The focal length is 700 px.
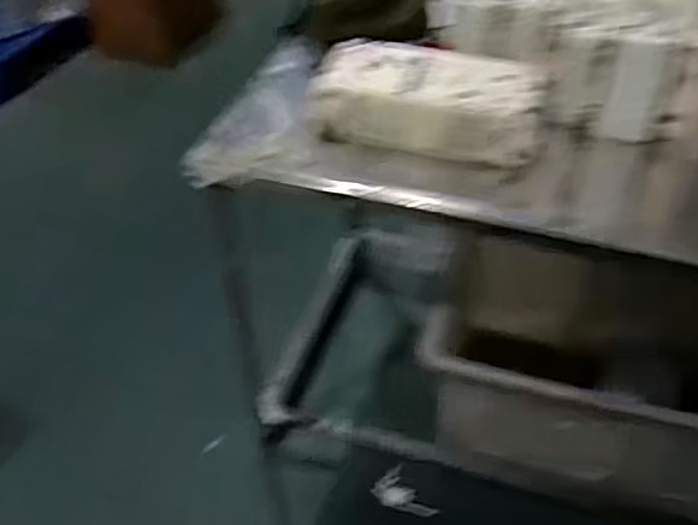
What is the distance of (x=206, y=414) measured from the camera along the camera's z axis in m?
1.656

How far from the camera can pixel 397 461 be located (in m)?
1.627

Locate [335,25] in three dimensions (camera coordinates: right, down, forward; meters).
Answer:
(-0.024, -0.414, 1.224)

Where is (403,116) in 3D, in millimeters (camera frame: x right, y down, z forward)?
(79, -212, 1013)

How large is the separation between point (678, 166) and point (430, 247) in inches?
36.07

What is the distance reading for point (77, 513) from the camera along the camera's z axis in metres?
1.612

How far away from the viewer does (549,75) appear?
40.11 inches

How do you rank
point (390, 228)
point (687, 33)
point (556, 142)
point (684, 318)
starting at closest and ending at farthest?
point (687, 33) → point (556, 142) → point (684, 318) → point (390, 228)

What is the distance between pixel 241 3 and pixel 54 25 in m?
0.687

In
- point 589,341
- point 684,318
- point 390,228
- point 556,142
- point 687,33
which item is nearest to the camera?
point 687,33

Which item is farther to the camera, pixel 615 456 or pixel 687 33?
pixel 615 456

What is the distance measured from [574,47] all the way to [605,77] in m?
0.062

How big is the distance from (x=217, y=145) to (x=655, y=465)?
3.789ft

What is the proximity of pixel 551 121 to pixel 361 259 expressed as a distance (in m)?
0.927

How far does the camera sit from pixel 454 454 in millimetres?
1618

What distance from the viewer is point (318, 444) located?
5.184 ft

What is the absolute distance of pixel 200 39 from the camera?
107.82 inches

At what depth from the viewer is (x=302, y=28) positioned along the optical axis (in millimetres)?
1269

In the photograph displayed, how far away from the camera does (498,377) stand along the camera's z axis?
1.562 metres

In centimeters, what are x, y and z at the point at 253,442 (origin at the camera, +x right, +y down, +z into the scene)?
(-21.8, 41.1, 159.6)

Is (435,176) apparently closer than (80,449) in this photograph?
Yes

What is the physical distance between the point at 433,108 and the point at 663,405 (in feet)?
3.117

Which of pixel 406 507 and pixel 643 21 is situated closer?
pixel 643 21
